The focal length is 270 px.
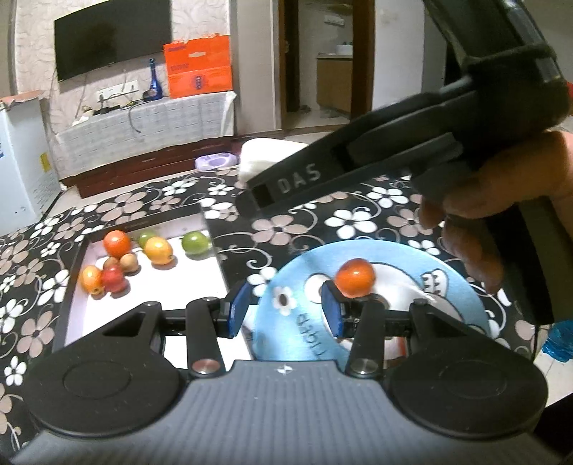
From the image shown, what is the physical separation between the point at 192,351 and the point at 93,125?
1.832 m

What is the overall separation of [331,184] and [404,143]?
3.1 cm

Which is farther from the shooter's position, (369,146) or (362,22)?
(362,22)

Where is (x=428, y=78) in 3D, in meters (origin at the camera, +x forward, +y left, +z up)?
(2.629, -1.777, 1.824)

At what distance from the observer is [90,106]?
4.973 feet

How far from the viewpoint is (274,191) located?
0.116m

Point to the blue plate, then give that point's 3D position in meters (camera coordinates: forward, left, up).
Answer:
[462, 286], at (0.218, -0.175, -0.062)

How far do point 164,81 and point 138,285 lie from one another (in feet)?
6.310

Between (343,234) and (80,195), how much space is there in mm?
1936

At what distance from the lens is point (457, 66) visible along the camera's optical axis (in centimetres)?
289.3

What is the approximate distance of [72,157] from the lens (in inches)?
52.14

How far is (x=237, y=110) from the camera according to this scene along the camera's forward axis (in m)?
2.031

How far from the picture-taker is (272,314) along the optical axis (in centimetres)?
21.9

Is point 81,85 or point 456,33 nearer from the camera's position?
point 456,33

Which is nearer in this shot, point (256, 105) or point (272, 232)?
point (272, 232)

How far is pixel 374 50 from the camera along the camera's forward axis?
217.9cm

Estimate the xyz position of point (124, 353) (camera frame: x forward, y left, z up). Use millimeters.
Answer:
(57, 44, -35)

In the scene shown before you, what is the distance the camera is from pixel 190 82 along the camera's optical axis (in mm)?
1459
